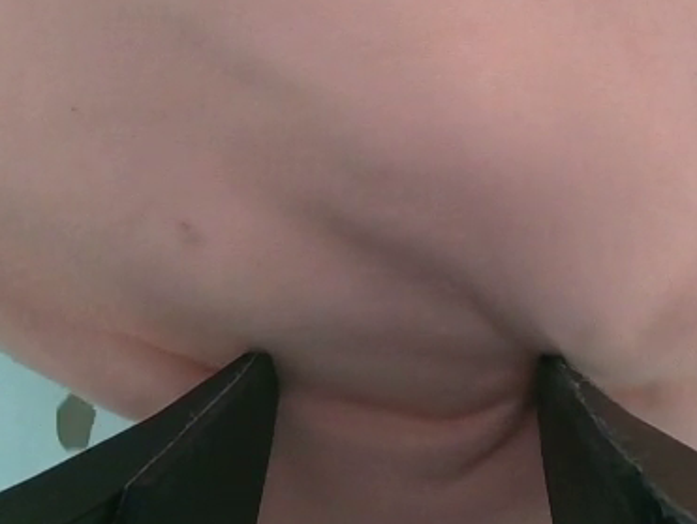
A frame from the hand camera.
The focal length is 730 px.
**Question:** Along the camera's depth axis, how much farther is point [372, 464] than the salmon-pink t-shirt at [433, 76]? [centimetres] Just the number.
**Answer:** 2

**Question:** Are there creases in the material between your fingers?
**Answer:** Yes, there are.

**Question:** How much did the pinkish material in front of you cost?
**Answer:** I can't tell its price from the photo.

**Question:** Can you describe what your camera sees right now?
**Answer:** A soft, pinkish material that looks like cloth fills most of the view, with creases running across it. Your two dark gripper fingers reach in from the bottom left and bottom right. A bit of pale blue surface with a dark greyish patch shows at the lower left.

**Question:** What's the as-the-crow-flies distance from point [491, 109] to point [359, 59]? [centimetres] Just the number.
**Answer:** 3

